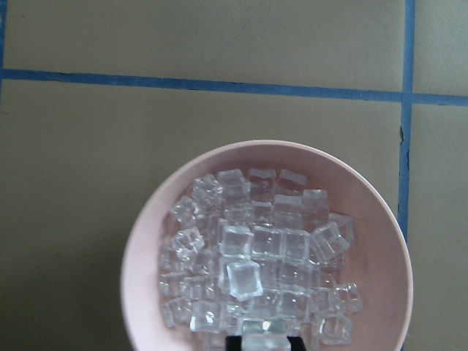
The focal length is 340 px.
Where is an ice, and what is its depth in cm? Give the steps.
Location: (243, 273)
Edge pixels: (241, 261), (247, 298)
Span in pixels = √((247 − 241)² + (298 − 261)²) = 37 px
True span ≈ 3.0 cm
Distance = focal length × true span / span in pixels = 340 × 3.0 / 37 = 27.6 cm
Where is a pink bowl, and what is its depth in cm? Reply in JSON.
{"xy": [379, 266], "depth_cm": 26.5}
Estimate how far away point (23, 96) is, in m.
0.331
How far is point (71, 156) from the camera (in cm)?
33.0
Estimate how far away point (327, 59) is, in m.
0.339
